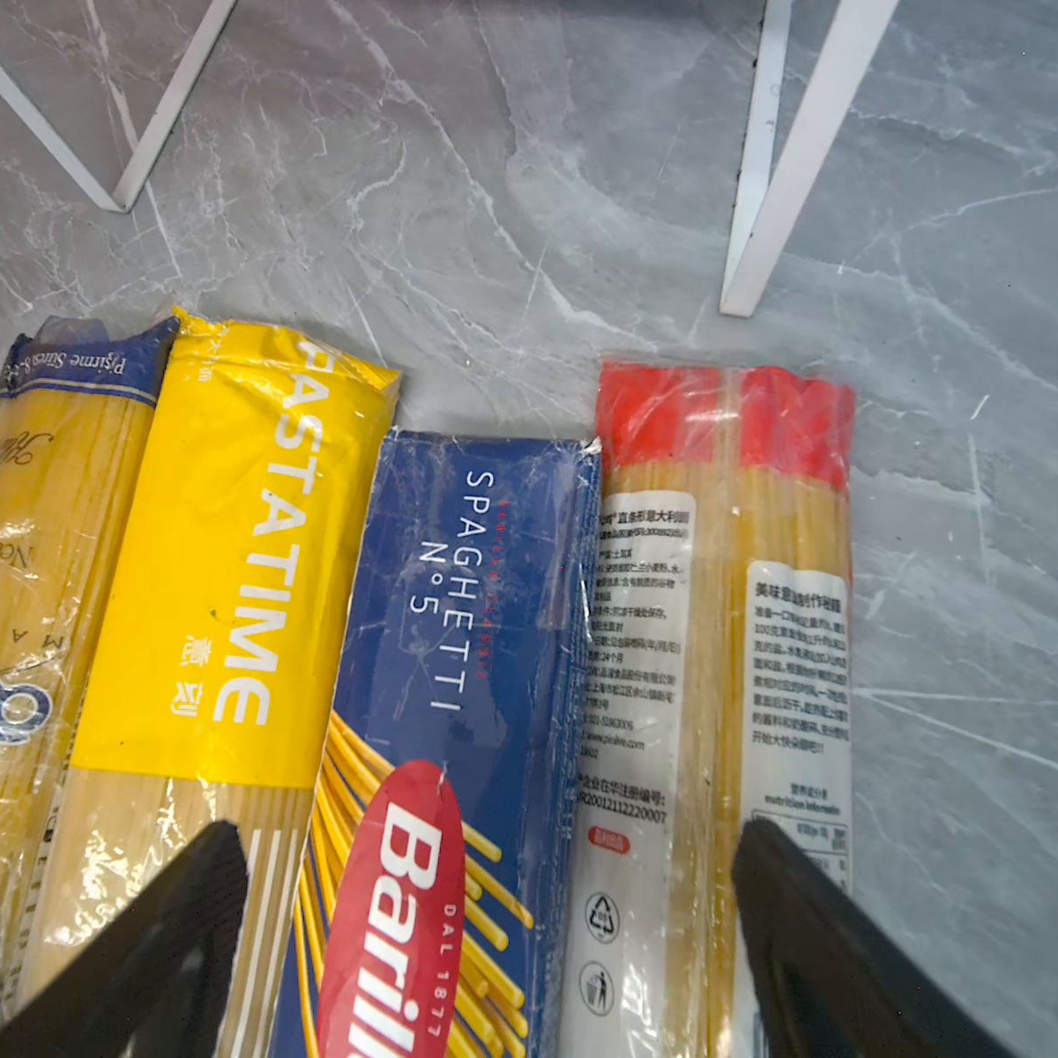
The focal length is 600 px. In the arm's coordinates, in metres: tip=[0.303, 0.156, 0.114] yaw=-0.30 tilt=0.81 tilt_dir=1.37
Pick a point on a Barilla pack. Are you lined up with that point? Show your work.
Barilla pack: at (421, 972)
Going straight down, the gripper lands at: (516, 807)
Error right in the picture ≈ -0.023 m
Error up in the picture ≈ -0.033 m
Picture right, in the arm's axes = (cos(yaw), sin(yaw)) = (cos(-0.30), sin(-0.30)) = (0.955, -0.296)
Picture up, in the arm's axes = (-sin(yaw), cos(yaw)) = (0.296, 0.955)
Move = error right × picture right + error up × picture up = -0.023 × (0.955, -0.296) + (-0.033) × (0.296, 0.955) = (-0.032, -0.025) m
Goal = tip + move = (0.303, 0.156) + (-0.032, -0.025) = (0.271, 0.131) m
Distance to move = √((-0.032)² + (-0.025)²) = 0.041 m
Lined up (within 0.02 m)? 0.041 ≥ 0.02, so no
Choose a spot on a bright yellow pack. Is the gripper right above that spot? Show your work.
Bright yellow pack: at (197, 747)
Going straight down, the gripper lands at: (516, 807)
Error right in the picture ≈ -0.094 m
Error up in the picture ≈ 0.014 m
Picture right, in the arm's axes = (cos(yaw), sin(yaw)) = (cos(-0.30), sin(-0.30)) = (0.955, -0.296)
Picture up, in the arm's axes = (-sin(yaw), cos(yaw)) = (0.296, 0.955)
Move = error right × picture right + error up × picture up = -0.094 × (0.955, -0.296) + 0.014 × (0.296, 0.955) = (-0.086, 0.041) m
Goal = tip + move = (0.303, 0.156) + (-0.086, 0.041) = (0.217, 0.197) m
Distance to move = √((-0.086)² + 0.041²) = 0.095 m
Lined up (within 0.02 m)? 0.095 ≥ 0.02, so no
